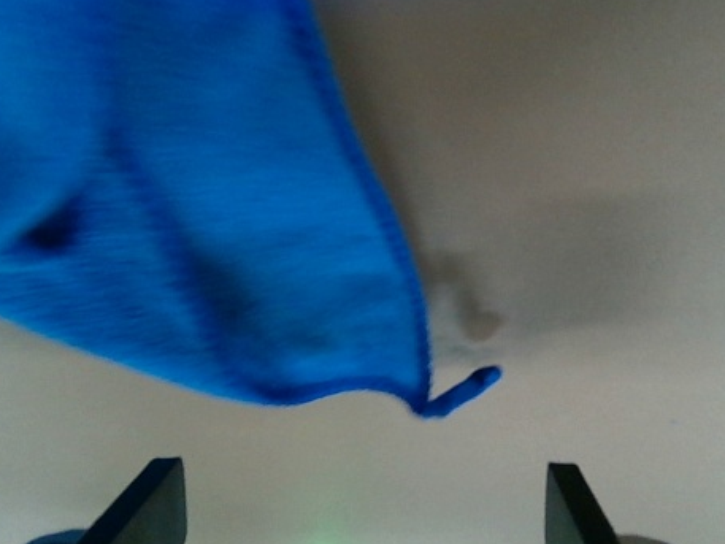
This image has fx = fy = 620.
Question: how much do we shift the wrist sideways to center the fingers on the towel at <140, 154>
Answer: 2.0 inches left to line up with the towel at <140, 154>.

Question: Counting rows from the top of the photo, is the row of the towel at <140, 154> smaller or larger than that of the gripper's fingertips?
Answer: The row number is smaller for the towel at <140, 154>.

